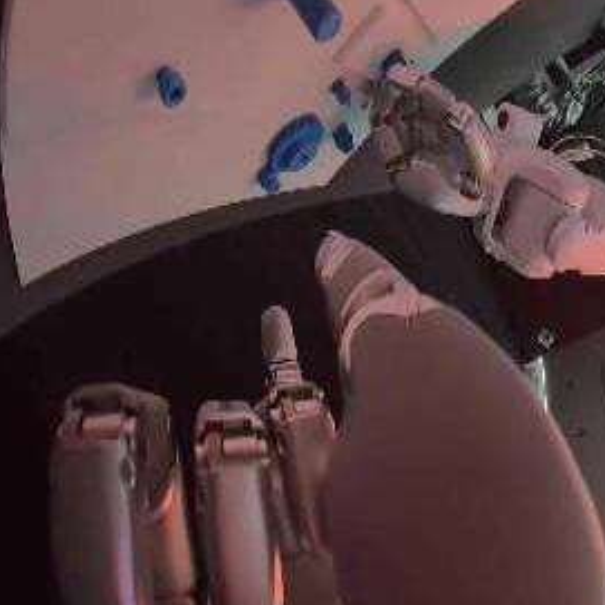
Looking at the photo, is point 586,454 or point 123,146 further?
point 586,454

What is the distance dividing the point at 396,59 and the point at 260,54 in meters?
0.140

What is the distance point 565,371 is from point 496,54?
2.275m

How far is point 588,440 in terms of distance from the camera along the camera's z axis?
1174 millimetres

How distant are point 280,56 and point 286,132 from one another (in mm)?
86

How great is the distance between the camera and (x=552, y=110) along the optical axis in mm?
1092

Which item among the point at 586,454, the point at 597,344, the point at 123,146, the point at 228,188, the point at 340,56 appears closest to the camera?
the point at 123,146

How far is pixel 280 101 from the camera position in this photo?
235mm

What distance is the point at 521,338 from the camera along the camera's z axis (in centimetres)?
208.1

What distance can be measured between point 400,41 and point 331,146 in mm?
147

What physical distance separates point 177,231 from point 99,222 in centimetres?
11.0

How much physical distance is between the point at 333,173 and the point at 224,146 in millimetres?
243

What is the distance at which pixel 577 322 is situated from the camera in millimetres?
1753

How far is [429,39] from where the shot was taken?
0.246m

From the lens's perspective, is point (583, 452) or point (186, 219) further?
point (583, 452)

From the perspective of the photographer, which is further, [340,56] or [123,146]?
[340,56]

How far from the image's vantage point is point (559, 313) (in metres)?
1.861

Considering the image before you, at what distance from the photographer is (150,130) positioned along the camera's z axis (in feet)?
0.560

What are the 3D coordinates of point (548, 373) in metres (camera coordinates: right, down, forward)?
(1.914, 0.381, 1.809)

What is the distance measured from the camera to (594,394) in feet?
4.389

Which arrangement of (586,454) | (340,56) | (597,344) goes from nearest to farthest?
1. (340,56)
2. (586,454)
3. (597,344)

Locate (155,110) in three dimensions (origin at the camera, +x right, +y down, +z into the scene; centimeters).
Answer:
(-8.7, -9.0, 15.8)

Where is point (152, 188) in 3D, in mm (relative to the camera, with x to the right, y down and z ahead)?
(-116, -73, 220)
